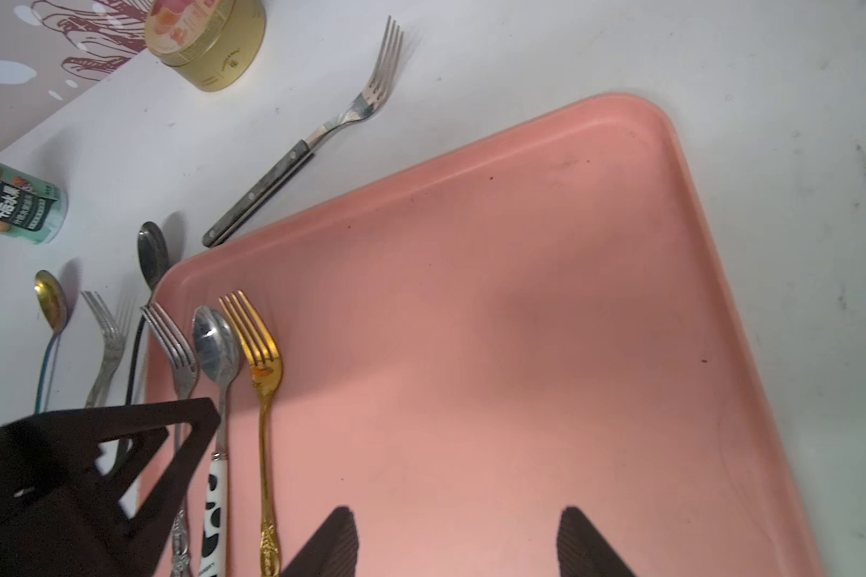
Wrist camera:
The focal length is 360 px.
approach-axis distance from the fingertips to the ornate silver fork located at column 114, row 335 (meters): 0.22
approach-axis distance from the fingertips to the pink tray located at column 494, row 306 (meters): 0.13
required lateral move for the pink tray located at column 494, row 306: right
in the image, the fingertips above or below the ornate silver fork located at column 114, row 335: below
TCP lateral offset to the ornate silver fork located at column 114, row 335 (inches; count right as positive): -12
